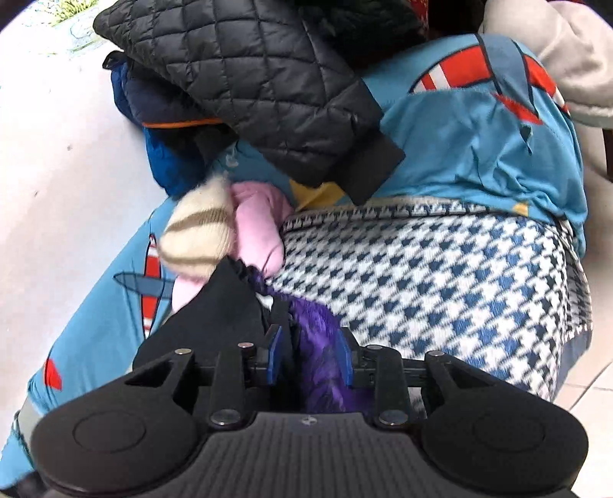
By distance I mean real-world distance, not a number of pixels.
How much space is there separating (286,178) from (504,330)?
1.219 feet

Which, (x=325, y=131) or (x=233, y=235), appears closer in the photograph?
(x=325, y=131)

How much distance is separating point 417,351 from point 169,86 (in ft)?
1.574

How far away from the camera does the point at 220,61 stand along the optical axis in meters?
0.208

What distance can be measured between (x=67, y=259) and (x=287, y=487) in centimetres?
69.2

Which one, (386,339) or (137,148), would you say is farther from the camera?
(137,148)

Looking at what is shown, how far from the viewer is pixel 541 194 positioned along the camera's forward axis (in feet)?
0.646

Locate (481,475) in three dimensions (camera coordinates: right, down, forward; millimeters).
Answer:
(31, 37, 33)

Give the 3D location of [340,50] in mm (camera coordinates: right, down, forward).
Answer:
(33, -214, 225)

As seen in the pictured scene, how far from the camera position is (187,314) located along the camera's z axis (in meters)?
0.279

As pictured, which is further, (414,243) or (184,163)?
(184,163)

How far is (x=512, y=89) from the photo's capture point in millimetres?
158

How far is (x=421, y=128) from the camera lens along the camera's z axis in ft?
0.803

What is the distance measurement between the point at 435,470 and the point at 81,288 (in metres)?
0.700

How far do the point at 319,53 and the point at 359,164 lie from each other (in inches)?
4.28

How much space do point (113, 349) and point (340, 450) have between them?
1.930ft

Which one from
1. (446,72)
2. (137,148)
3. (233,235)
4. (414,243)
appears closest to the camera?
(446,72)

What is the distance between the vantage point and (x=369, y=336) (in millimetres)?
237

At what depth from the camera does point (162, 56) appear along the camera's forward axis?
0.716 ft

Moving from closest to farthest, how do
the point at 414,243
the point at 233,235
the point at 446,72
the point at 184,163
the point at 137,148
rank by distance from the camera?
the point at 446,72
the point at 414,243
the point at 233,235
the point at 184,163
the point at 137,148

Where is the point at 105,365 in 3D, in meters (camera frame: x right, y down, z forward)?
(-0.409, 0.203, 0.444)

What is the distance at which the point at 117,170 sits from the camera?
0.540 metres

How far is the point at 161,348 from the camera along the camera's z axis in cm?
26.6
